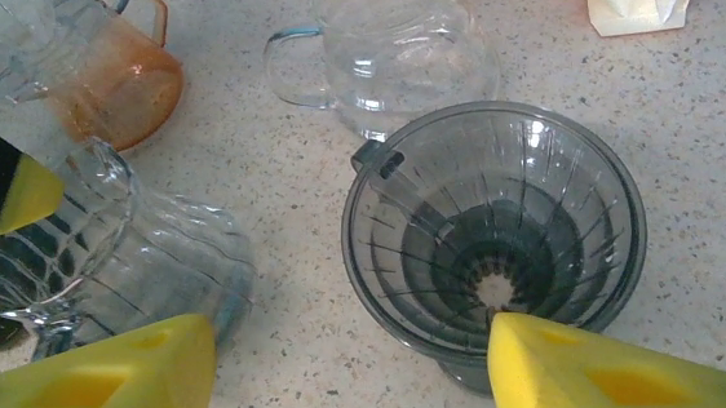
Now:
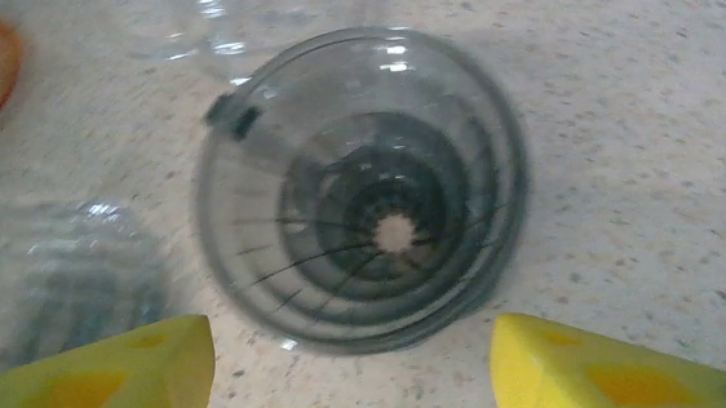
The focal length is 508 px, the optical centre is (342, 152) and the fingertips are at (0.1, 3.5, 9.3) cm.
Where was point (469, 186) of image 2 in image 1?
[581, 251]
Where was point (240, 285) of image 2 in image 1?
[373, 294]
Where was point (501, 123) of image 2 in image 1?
[623, 198]
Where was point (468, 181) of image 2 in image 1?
[581, 247]
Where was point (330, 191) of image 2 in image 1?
[446, 239]
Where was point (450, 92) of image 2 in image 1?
[576, 167]
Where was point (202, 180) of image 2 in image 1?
[349, 203]
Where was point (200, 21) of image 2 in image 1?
[346, 81]
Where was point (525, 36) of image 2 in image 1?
[637, 135]
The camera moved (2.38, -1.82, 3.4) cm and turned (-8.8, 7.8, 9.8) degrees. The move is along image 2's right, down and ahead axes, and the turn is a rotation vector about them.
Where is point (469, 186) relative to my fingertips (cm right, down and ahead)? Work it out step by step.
In image 1: (581, 251)
Lens distortion: small
Without the rotation = (581, 251) rotated by (8.8, -7.8, -9.8) degrees = (505, 135)
Disparity in y = 135 − 186 = -51 px
Pixels from centre = 135 − 152 = -17 px
Depth = (focal length × move down − pixels from centre × move ahead) ÷ disparity = (508 × (-1.82) − (-17) × 3.4) ÷ (-51) = (-924.56 − (-57.8)) ÷ (-51) = -866.76 ÷ (-51) = 17.0 cm
Right of the camera = (x − centre x) × depth ÷ focal length = (469 − 342) × 17.0 ÷ 508 = 4.2 cm
Down from the camera = (y − centre y) × depth ÷ focal length = (186 − 152) × 17.0 ÷ 508 = 1.1 cm
From the fingertips = (right, down, depth) − fingertips = (4.2, 1.1, 17.0) − (0.1, 3.5, 9.3) = (4.1, -2.4, 7.7) cm
Is that point where the fingertips would close? no
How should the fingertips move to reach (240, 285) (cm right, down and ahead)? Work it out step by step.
In image 1: (373, 294)
Lens distortion: small
Without the rotation = (373, 294) rotated by (8.8, -7.8, -9.8) degrees = (321, 212)
Disparity in x = 321 − 240 = 81 px
Pixels from centre = 321 − 342 = -21 px
Depth = (focal length × move right − pixels from centre × move ahead) ÷ disparity = (508 × 2.38 − (-21) × 3.4) ÷ 81 = (1209.04 − (-71.4)) ÷ 81 = 1280.44 ÷ 81 = 15.8 cm
Right of the camera = (x − centre x) × depth ÷ focal length = (240 − 342) × 15.8 ÷ 508 = -3.2 cm
Down from the camera = (y − centre y) × depth ÷ focal length = (285 − 152) × 15.8 ÷ 508 = 4.1 cm
From the fingertips = (right, down, depth) − fingertips = (-3.2, 4.1, 15.8) − (0.1, 3.5, 9.3) = (-3.3, 0.6, 6.5) cm
Is that point where the fingertips would close? no
